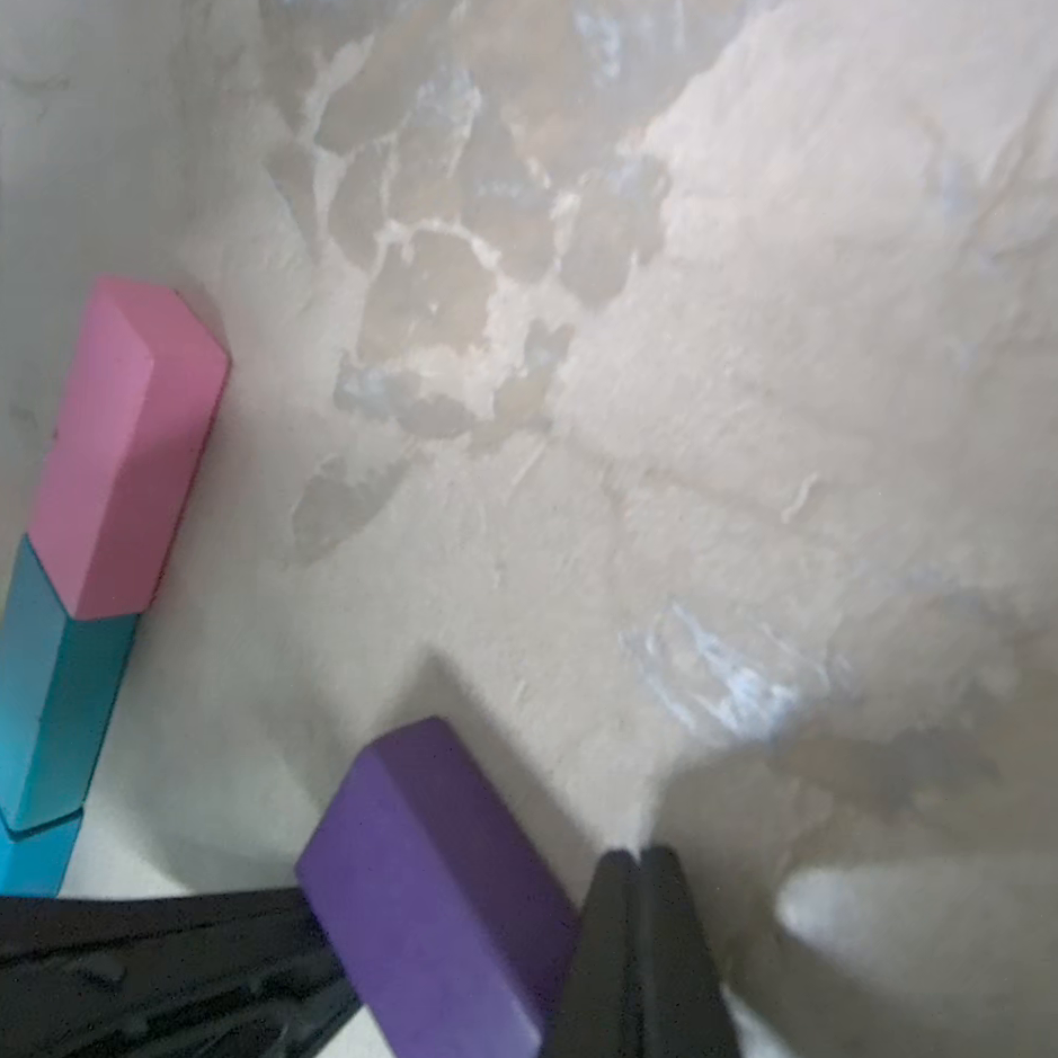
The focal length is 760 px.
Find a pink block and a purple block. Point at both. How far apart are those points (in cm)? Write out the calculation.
Pink block: pixel (147, 378), depth ≈ 14.0 cm
Purple block: pixel (439, 904), depth ≈ 10.2 cm
Gap in the image plane ≈ 9.5 cm
Depth gap = 14.0 - 10.2 = 3.8 cm
Straight-line distance = √(gap in the image plane² + depth gap²) = √(9.5² + 3.8²) = 10.2 cm
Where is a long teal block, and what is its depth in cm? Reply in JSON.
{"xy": [56, 655], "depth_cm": 16.2}
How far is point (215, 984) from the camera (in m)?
0.112
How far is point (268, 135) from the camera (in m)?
0.143
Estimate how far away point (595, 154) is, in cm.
10.3
